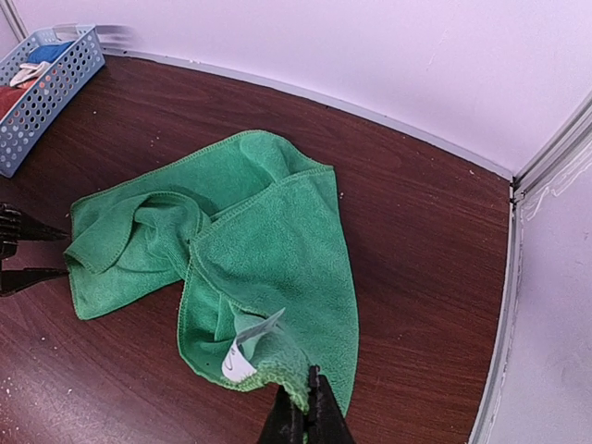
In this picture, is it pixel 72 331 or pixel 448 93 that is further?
pixel 448 93

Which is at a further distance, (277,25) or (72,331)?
(277,25)

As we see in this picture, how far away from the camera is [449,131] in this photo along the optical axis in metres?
0.39

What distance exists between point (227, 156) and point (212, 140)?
0.154 feet

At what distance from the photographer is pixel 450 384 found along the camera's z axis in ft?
0.83

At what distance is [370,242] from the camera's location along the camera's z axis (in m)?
0.32

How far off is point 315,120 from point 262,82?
10.9 cm

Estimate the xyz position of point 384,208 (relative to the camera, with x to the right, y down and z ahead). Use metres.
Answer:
(0.092, -0.013, 0.337)

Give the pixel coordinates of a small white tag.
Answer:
[239,355]

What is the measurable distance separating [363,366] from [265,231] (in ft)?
0.51

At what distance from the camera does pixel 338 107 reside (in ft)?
1.33

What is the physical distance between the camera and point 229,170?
0.34 meters

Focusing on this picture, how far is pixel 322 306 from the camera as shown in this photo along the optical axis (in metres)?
0.28

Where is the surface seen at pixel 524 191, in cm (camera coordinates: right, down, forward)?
(32.7, -4.1, 37.6)

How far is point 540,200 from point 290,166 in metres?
0.35

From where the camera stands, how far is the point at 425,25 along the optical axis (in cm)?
28.4

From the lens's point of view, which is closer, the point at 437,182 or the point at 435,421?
the point at 435,421

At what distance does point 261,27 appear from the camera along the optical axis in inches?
14.38
